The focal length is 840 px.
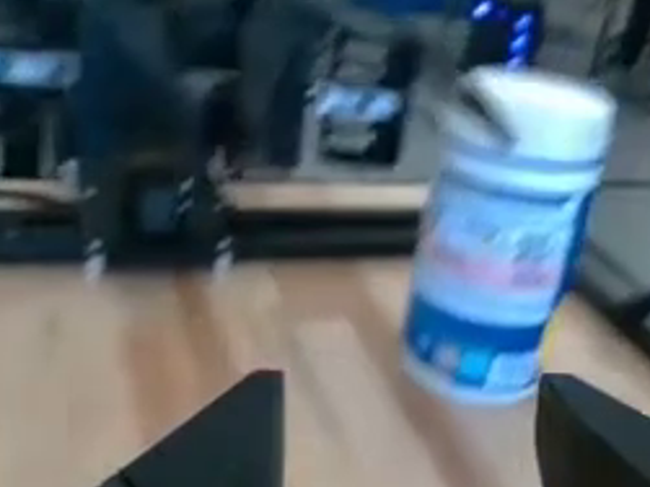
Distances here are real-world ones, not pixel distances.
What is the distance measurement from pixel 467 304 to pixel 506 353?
1.79 inches

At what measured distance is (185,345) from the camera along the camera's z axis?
61.5 centimetres

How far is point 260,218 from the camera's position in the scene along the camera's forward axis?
0.789m

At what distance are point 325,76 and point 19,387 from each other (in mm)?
323

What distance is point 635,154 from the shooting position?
421.4cm

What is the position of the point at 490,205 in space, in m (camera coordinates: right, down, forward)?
(0.104, -0.023, 0.528)

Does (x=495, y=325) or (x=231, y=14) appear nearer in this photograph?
(x=231, y=14)

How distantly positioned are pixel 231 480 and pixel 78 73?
0.272 meters

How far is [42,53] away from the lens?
319 mm

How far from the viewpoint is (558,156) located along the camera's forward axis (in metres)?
0.512

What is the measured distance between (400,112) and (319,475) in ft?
0.788

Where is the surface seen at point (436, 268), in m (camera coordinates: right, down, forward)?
(0.075, 0.017, 0.569)

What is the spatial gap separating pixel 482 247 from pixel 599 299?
9.71 inches

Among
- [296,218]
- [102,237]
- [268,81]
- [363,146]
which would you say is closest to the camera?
[268,81]

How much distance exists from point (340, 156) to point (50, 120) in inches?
4.76

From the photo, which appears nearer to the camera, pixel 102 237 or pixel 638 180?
pixel 102 237

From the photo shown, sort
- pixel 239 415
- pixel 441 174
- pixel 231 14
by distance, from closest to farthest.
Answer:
pixel 239 415
pixel 231 14
pixel 441 174

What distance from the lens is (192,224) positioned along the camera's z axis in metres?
0.723

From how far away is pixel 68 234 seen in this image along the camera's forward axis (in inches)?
27.86

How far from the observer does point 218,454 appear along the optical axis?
0.080 m

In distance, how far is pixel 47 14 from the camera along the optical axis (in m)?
0.315

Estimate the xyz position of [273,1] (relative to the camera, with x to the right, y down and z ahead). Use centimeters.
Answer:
(-2.1, -9.7, 34.0)

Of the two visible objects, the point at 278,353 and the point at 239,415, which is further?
the point at 278,353
